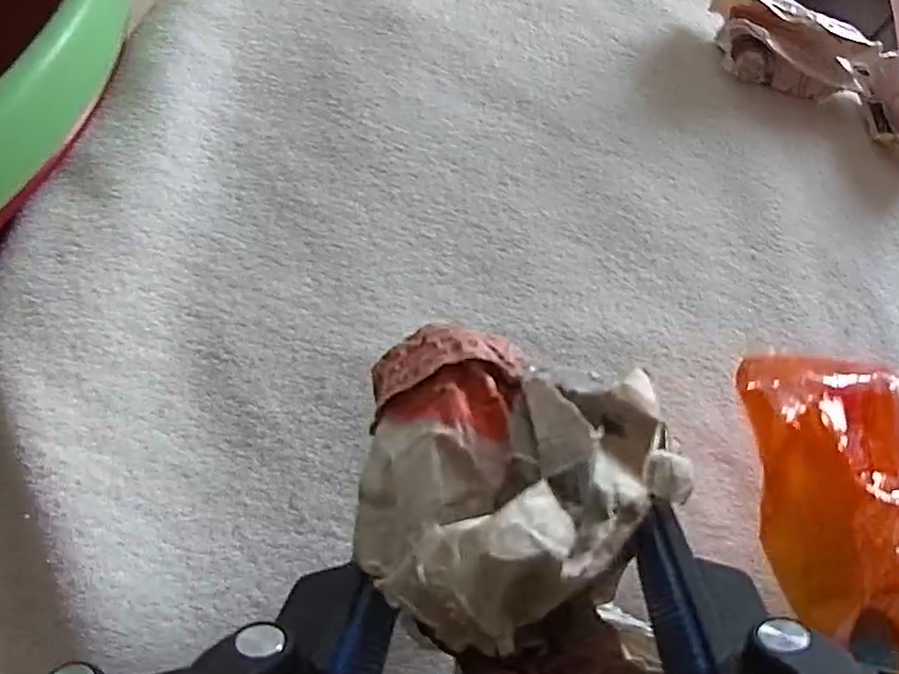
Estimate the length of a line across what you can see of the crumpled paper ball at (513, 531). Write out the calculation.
Physical span ≈ 4.3 cm
Endpoints: (356, 515), (629, 544)
Span in pixels = √((629 - 356)² + (544 - 515)²) = 275 px
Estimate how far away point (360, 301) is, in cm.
16.5
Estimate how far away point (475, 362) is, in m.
0.109
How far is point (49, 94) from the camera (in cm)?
12.5
